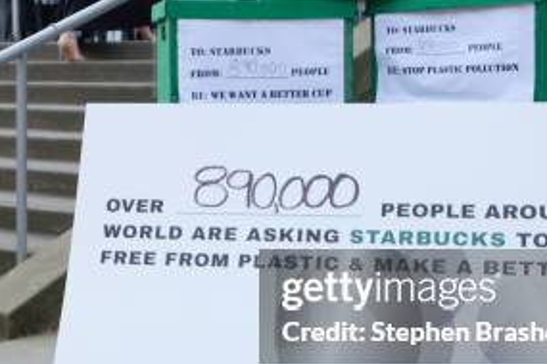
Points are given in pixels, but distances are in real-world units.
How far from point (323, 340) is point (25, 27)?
1071 cm

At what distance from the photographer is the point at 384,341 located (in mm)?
3152

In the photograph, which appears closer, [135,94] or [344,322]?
[344,322]

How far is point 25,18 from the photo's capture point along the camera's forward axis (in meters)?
12.9

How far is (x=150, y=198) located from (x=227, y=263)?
273mm

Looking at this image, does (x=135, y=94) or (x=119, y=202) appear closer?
(x=119, y=202)

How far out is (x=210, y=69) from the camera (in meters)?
3.65

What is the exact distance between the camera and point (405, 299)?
3170 mm

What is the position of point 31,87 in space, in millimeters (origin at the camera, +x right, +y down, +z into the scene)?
(-1646, -649, 8251)

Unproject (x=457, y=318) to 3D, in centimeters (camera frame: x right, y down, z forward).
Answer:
(46, 35, 315)

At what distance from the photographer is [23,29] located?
43.3 feet

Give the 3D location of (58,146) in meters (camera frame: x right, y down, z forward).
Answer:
(-1.27, -0.21, 7.18)

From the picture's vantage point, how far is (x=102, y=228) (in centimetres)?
326

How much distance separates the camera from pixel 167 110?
10.8ft

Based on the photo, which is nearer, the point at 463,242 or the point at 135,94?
the point at 463,242

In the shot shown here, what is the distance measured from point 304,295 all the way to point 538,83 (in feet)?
3.03

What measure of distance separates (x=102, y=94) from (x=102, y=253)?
15.6 feet

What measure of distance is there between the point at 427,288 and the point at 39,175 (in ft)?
13.2

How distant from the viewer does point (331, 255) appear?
10.5ft

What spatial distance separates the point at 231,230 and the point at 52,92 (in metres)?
5.17

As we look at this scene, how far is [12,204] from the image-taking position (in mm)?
6600
